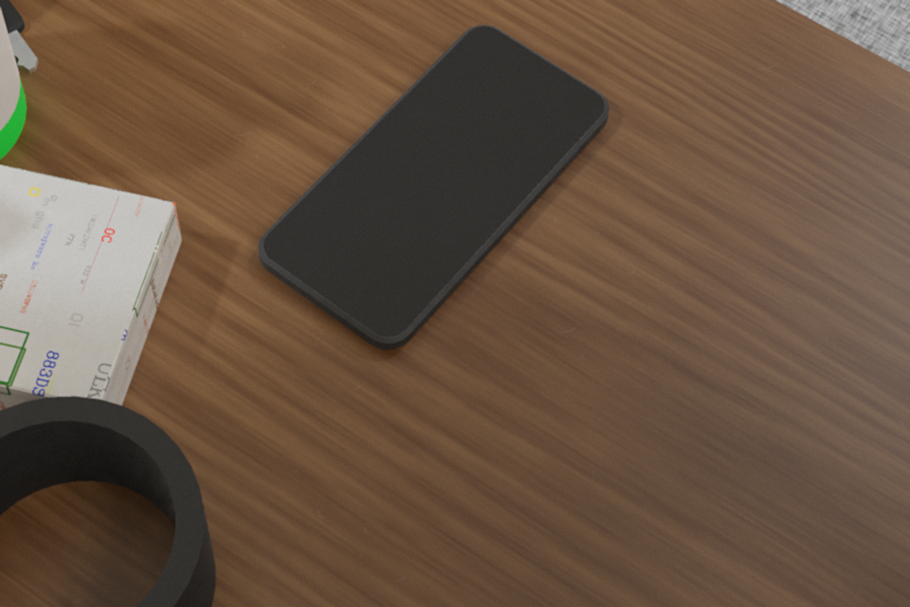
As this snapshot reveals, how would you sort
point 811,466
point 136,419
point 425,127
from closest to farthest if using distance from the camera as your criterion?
point 136,419 → point 811,466 → point 425,127

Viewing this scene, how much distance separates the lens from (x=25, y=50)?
720 mm

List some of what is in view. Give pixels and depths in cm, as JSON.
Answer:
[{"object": "phone", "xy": [433, 186], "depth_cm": 68.9}]

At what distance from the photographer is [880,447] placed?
0.650 metres

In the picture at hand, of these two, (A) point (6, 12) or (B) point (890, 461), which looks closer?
(B) point (890, 461)

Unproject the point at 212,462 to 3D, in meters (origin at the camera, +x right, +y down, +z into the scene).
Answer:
(-0.086, 0.056, 0.637)

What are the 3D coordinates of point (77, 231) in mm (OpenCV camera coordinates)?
(-137, -26, 649)

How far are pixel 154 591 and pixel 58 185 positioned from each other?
0.173 m

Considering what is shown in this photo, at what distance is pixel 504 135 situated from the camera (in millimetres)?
702

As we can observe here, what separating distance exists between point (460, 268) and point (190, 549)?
6.36 inches

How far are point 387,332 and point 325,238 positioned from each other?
0.047 m

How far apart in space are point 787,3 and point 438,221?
3.388ft

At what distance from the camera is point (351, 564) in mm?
619

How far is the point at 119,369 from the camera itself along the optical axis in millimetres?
632

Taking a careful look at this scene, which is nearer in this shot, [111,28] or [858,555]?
[858,555]

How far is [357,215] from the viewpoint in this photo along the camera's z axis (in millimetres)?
681

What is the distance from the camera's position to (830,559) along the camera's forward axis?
2.057ft

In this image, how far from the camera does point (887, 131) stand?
2.363 feet
